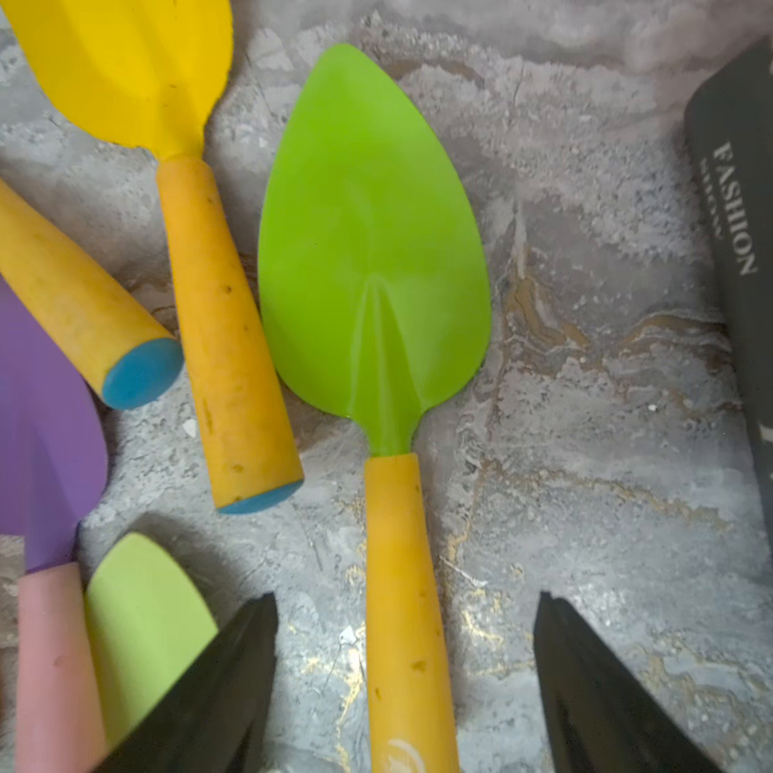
Operator: In its own camera frame, must the tool tip rise or drop to point straight at the book seen at (765, 261)?
1) up 2) down
Robot: 1) up
Operator: how far is the green shovel seen at (373, 249) off the gripper centerline, left or right?
Robot: 0.012 m to the left
Operator: Tool tip moves 0.03 m along its heading. Still short of the book seen at (765, 261) afterwards?
1) Yes 2) No
Robot: 1) Yes
Operator: Given the gripper's current pointing direction, how far ahead of the fingertips is the green shovel seen at (373, 249)?
1) 0.076 m 2) 0.048 m
Robot: 1) 0.076 m
Operator: Estimate depth: the yellow shovel seen at (217, 360).
1) 0.246 m 2) 0.069 m 3) 0.037 m 4) 0.130 m
Robot: 4) 0.130 m
